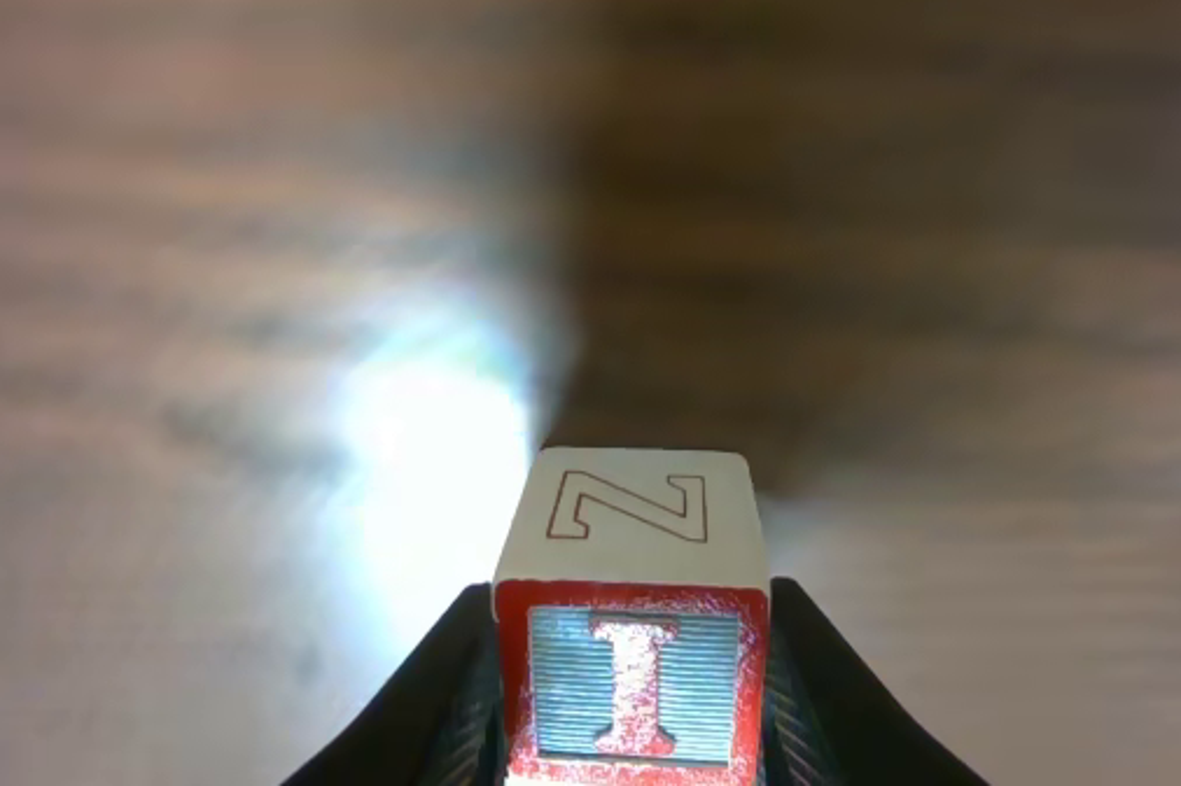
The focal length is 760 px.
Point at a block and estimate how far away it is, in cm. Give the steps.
Location: (633, 577)
Endpoints: (495, 616), (769, 616)
Size in pixels = 769 − 495 = 274 px
Physical size ≈ 2.8 cm
Distance = focal length × physical size / size in pixels = 760 × 2.8 / 274 = 7.8 cm
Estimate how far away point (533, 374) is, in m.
0.104
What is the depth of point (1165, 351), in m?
0.098
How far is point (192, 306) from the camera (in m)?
0.103
